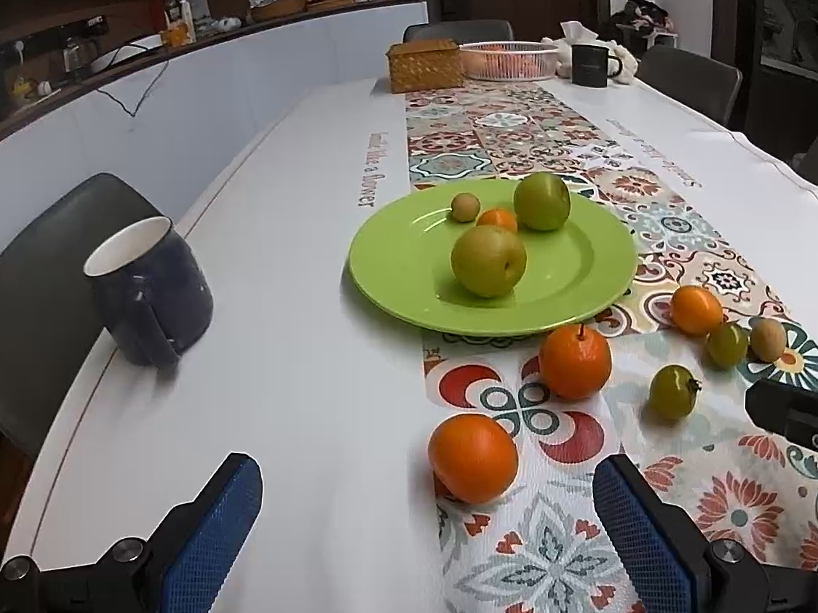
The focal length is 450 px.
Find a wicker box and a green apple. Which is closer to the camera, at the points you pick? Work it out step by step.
Wicker box: pixel (422, 63), depth ≈ 84.4 cm
Green apple: pixel (490, 254), depth ≈ 28.1 cm
Depths: 28.1 < 84.4
Answer: green apple
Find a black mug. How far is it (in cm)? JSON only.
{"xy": [151, 293], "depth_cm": 26.6}
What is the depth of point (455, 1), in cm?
191.0
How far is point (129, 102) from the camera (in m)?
0.942
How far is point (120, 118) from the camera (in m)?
0.915
